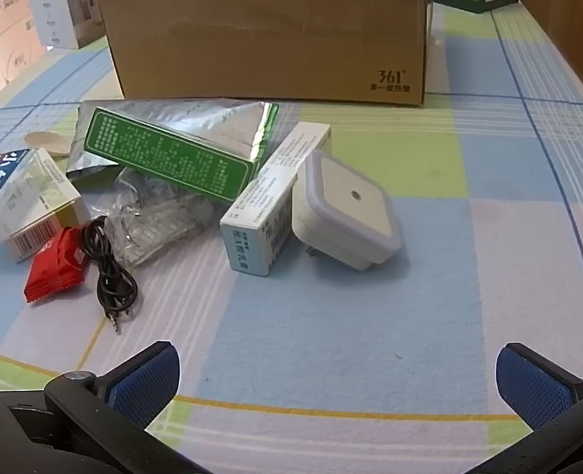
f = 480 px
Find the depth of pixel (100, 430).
7.1 centimetres
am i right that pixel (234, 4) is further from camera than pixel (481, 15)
no
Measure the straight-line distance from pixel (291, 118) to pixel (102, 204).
18.9 centimetres
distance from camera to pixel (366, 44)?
40.8 centimetres
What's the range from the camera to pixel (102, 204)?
37.4 centimetres
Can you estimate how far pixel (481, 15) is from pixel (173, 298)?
62.0 centimetres
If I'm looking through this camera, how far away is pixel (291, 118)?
44.4 centimetres
